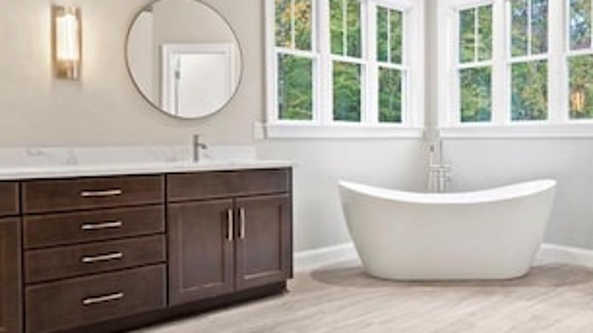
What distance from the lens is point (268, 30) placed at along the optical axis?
4599 millimetres

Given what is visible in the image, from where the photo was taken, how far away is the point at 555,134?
476cm

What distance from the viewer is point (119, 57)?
3.97m

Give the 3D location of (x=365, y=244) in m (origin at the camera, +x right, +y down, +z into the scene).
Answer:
(0.55, 0.60, 4.45)

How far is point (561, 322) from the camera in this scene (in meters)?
3.26

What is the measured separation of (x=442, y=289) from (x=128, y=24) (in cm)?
282

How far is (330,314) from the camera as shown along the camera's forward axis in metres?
3.64

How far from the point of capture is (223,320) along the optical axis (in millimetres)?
3642

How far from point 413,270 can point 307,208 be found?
1079mm

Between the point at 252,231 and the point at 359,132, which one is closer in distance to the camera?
the point at 252,231

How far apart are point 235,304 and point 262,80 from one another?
1727mm

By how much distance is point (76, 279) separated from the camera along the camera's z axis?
10.8 ft

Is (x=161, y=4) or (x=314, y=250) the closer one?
(x=161, y=4)

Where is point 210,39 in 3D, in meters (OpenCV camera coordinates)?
(-0.61, -0.93, 4.33)

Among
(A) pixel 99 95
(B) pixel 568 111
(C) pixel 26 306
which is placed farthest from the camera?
(B) pixel 568 111

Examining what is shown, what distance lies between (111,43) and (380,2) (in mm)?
2594

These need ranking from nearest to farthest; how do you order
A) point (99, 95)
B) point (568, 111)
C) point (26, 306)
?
point (26, 306) < point (99, 95) < point (568, 111)

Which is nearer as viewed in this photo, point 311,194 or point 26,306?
point 26,306

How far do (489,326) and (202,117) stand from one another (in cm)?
244

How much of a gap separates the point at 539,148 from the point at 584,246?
93cm

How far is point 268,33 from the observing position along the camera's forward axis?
4.60m

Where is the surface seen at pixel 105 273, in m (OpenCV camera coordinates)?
(-1.00, 0.57, 3.37)

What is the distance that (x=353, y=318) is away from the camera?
353 cm
